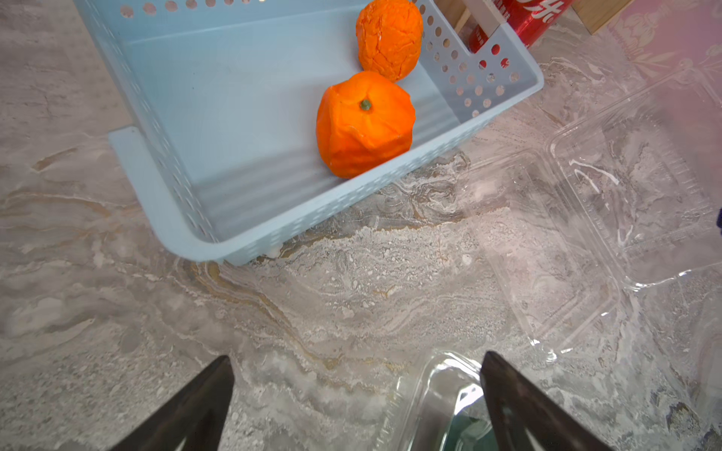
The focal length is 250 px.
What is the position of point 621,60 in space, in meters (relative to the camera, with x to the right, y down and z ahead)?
(0.505, -0.290, 0.483)

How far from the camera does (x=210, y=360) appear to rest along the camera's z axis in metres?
0.16

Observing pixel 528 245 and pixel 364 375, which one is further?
pixel 528 245

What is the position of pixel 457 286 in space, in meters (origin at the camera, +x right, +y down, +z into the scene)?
(0.090, 0.055, 0.229)

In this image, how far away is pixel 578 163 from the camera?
13.49 inches

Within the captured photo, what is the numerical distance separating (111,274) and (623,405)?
1.456ft

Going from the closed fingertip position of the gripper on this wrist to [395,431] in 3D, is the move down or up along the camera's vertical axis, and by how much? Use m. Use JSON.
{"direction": "down", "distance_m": 0.089}

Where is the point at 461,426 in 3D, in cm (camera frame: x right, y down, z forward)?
(8.0, 14.7, 19.5)

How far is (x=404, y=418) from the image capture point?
18.4cm

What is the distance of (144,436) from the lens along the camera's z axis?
2.37 inches

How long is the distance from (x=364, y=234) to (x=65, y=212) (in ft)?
0.66

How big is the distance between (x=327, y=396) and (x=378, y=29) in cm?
28.2

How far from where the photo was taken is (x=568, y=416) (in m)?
0.07

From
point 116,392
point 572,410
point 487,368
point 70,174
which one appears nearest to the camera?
point 487,368

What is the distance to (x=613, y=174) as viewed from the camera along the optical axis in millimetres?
360

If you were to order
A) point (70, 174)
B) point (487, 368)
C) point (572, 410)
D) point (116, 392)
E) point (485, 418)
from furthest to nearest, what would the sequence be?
point (572, 410) → point (485, 418) → point (70, 174) → point (116, 392) → point (487, 368)

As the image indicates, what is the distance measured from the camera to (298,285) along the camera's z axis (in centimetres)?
18.9

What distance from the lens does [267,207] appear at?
0.20m

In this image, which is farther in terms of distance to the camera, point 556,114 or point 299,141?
point 556,114

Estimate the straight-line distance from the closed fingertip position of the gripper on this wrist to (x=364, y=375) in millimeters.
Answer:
105

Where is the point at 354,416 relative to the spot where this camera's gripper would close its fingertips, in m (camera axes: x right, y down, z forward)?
(-0.003, 0.076, 0.080)

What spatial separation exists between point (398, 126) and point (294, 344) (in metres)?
0.16

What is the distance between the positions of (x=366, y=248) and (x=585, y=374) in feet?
0.80

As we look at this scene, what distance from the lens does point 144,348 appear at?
0.15 meters

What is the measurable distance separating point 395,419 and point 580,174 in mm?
365

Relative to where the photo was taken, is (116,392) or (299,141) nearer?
(116,392)

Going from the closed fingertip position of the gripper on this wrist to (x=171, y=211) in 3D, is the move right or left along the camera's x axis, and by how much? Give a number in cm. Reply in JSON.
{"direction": "left", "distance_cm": 7.6}
